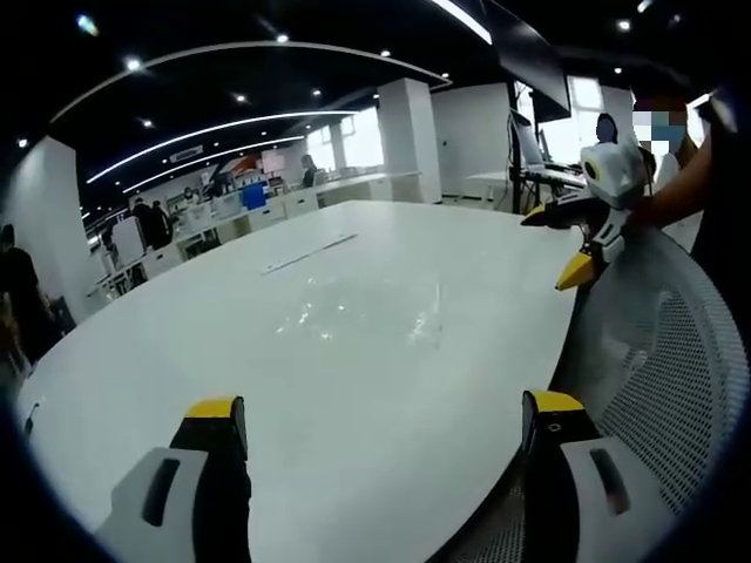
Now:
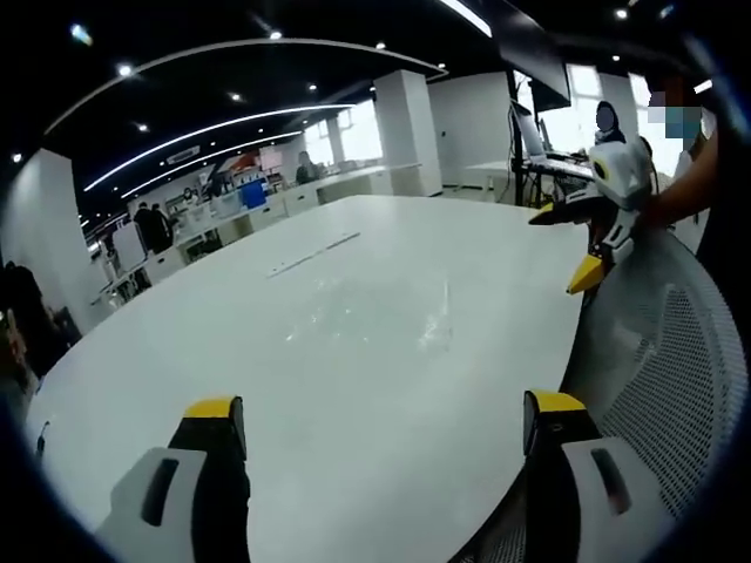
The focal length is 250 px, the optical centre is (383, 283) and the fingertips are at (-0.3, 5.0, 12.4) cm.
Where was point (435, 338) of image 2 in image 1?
[425, 334]
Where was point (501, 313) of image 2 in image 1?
[493, 313]
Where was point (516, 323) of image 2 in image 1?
[508, 322]
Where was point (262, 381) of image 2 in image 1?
[256, 380]
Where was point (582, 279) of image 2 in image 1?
[571, 275]
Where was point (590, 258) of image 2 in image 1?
[580, 256]
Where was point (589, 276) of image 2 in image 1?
[578, 272]
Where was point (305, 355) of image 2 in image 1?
[298, 352]
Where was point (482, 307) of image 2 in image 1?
[474, 307]
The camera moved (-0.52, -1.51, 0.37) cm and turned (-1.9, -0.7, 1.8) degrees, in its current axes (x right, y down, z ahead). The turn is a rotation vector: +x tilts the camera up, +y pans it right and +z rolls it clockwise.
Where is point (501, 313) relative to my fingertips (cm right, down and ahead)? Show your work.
Match in image 1: (493, 313)
Lens distortion: small
Corrected for the turn = (493, 313) rotated by (1.9, 0.7, -1.8) degrees = (497, 301)
Parallax in y = 301 − 313 = -12 px
Pixels from centre = 301 − 283 = 18 px
Depth = (focal length × move down − pixels from centre × move ahead) ÷ parallax = (250 × (-1.51) − 18 × 0.37) ÷ (-12) = (-377.5 − 6.66) ÷ (-12) = -384.16 ÷ (-12) = 32.0 cm
Right of the camera ≈ 16.5 cm
Down from the camera ≈ 4.2 cm
From the fingertips = (right, down, depth) − fingertips = (16.5, 4.2, 32.0) − (-0.3, 5.0, 12.4) = (16.8, -0.8, 19.6) cm
If I closed now, would that point be between the fingertips? no
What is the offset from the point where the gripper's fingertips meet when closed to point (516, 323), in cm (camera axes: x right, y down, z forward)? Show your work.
Match in image 1: (508, 322)
Lens distortion: too large to triangulate
Estimated depth ≈ 29.1 cm
Right of the camera ≈ 17.5 cm
Down from the camera ≈ 5.1 cm
From the fingertips = (right, down, depth) − fingertips = (17.5, 5.1, 29.1) − (-0.3, 5.0, 12.4) = (17.8, 0.1, 16.7) cm
If I closed now, would that point be between the fingertips? no
